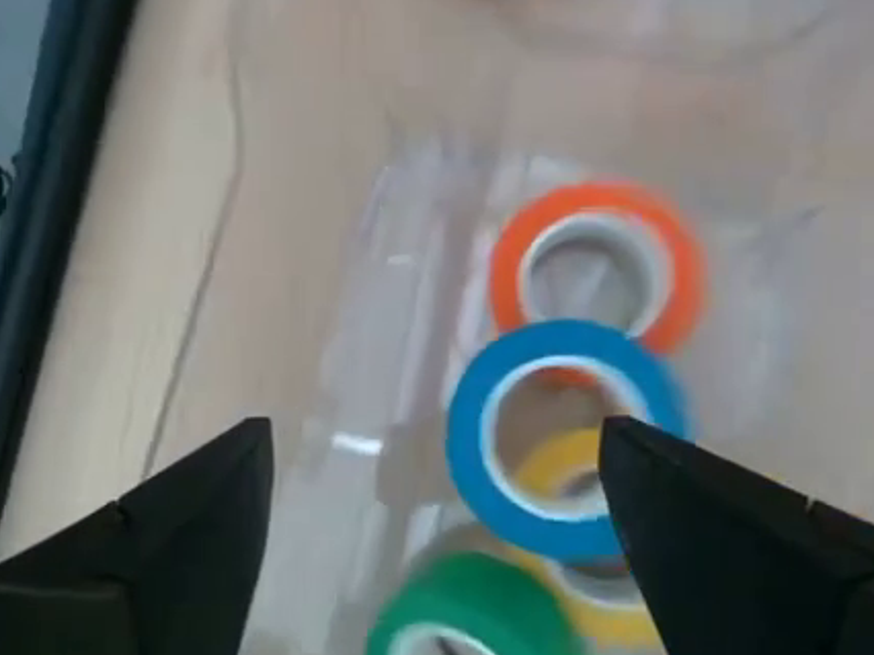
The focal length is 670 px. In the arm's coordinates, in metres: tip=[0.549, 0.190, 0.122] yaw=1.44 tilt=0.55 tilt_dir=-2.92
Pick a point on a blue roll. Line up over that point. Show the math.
Blue roll: pixel (470, 440)
Going straight down, the gripper lands at: (466, 437)
Error right in the picture ≈ 0.001 m
Error up in the picture ≈ -0.001 m
Picture right, in the arm's axes = (cos(yaw), sin(yaw)) = (cos(1.44), sin(1.44)) = (0.130, 0.991)
Picture up, in the arm's axes = (-sin(yaw), cos(yaw)) = (-0.991, 0.130)
Move = error right × picture right + error up × picture up = 0.001 × (0.130, 0.991) + (-0.001) × (-0.991, 0.130) = (0.001, 0.001) m
New position = tip + move = (0.549, 0.190) + (0.001, 0.001) = (0.550, 0.191) m
Length of the move = √(0.001² + 0.001²) = 0.001 m
Lined up already (within 0.02 m)? 0.001 < 0.02, so yes
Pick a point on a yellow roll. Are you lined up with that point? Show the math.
Yellow roll: pixel (542, 483)
Going straight down, the gripper lands at: (466, 437)
Error right in the picture ≈ 0.020 m
Error up in the picture ≈ -0.013 m
Picture right, in the arm's axes = (cos(yaw), sin(yaw)) = (cos(1.44), sin(1.44)) = (0.130, 0.991)
Picture up, in the arm's axes = (-sin(yaw), cos(yaw)) = (-0.991, 0.130)
Move = error right × picture right + error up × picture up = 0.020 × (0.130, 0.991) + (-0.013) × (-0.991, 0.130) = (0.015, 0.018) m
New position = tip + move = (0.549, 0.190) + (0.015, 0.018) = (0.564, 0.208) m
Length of the move = √(0.015² + 0.018²) = 0.023 m
Lined up (within 0.02 m)? 0.023 ≥ 0.02, so no
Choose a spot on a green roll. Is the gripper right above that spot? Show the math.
Green roll: pixel (470, 594)
Going straight down, the gripper lands at: (466, 437)
Error right in the picture ≈ 0.000 m
Error up in the picture ≈ -0.042 m
Picture right, in the arm's axes = (cos(yaw), sin(yaw)) = (cos(1.44), sin(1.44)) = (0.130, 0.991)
Picture up, in the arm's axes = (-sin(yaw), cos(yaw)) = (-0.991, 0.130)
Move = error right × picture right + error up × picture up = 0.000 × (0.130, 0.991) + (-0.042) × (-0.991, 0.130) = (0.042, -0.005) m
New position = tip + move = (0.549, 0.190) + (0.042, -0.005) = (0.591, 0.185) m
Length of the move = √(0.042² + (-0.005)²) = 0.042 m
Lined up (within 0.02 m)? 0.042 ≥ 0.02, so no
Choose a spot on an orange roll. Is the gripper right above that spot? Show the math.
Orange roll: pixel (593, 202)
Going straight down, the gripper lands at: (466, 437)
Error right in the picture ≈ 0.039 m
Error up in the picture ≈ 0.072 m
Picture right, in the arm's axes = (cos(yaw), sin(yaw)) = (cos(1.44), sin(1.44)) = (0.130, 0.991)
Picture up, in the arm's axes = (-sin(yaw), cos(yaw)) = (-0.991, 0.130)
Move = error right × picture right + error up × picture up = 0.039 × (0.130, 0.991) + 0.072 × (-0.991, 0.130) = (-0.066, 0.048) m
New position = tip + move = (0.549, 0.190) + (-0.066, 0.048) = (0.483, 0.238) m
Length of the move = √((-0.066)² + 0.048²) = 0.082 m
Lined up (within 0.02 m)? 0.082 ≥ 0.02, so no
